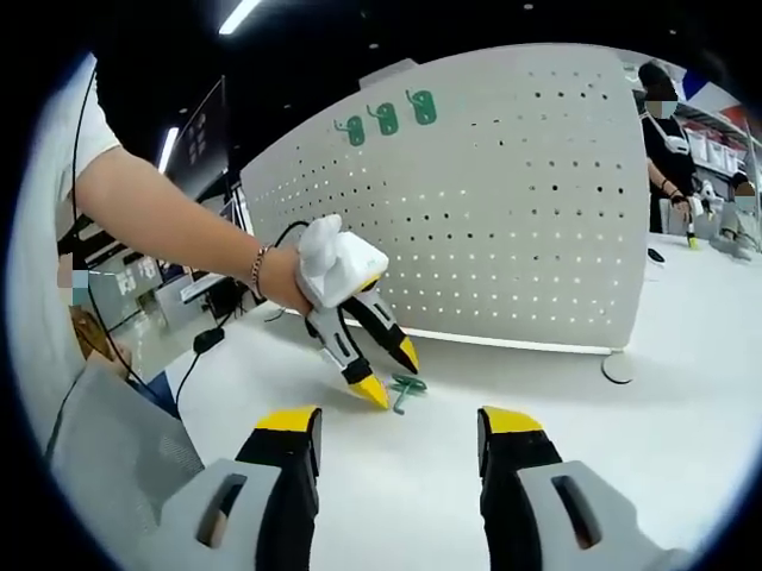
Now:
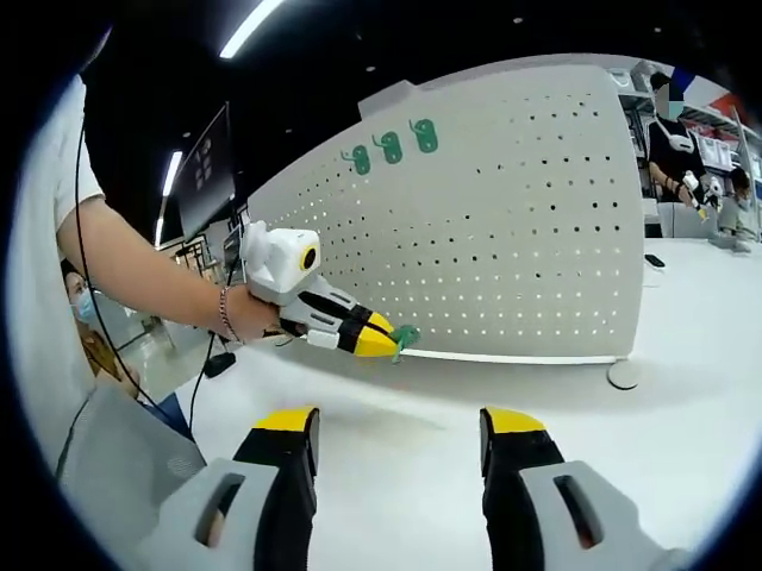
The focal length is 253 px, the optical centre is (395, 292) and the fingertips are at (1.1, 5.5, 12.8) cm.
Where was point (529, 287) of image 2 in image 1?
[526, 269]
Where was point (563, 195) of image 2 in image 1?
[567, 176]
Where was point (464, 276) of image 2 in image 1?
[458, 254]
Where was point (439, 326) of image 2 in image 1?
[431, 304]
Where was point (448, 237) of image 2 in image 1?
[443, 212]
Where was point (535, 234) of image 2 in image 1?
[534, 215]
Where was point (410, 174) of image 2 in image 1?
[406, 146]
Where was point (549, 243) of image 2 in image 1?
[549, 225]
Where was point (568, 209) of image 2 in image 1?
[571, 191]
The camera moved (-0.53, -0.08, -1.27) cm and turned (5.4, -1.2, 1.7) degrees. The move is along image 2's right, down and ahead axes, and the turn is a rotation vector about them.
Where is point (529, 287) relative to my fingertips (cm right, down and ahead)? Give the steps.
In image 1: (526, 269)
Lens distortion: small
Without the rotation = (526, 269) rotated by (-5.4, 1.2, -1.7) degrees = (532, 289)
Shift in x = 532 - 529 = 3 px, too small to triangulate
Estimated depth ≈ 27.4 cm
Right of the camera ≈ 16.1 cm
Down from the camera ≈ -0.6 cm
From the fingertips = (right, down, depth) - fingertips = (16.1, -0.6, 27.4) - (1.1, 5.5, 12.8) = (15.0, -6.1, 14.6) cm
Is that point where the fingertips would close? no
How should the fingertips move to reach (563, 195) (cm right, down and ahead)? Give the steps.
In image 1: (567, 176)
Lens distortion: too large to triangulate
Estimated depth ≈ 21.3 cm
Right of the camera ≈ 18.1 cm
Down from the camera ≈ -10.5 cm
From the fingertips = (right, down, depth) - fingertips = (18.1, -10.5, 21.3) - (1.1, 5.5, 12.8) = (17.0, -16.0, 8.5) cm
Is that point where the fingertips would close? no
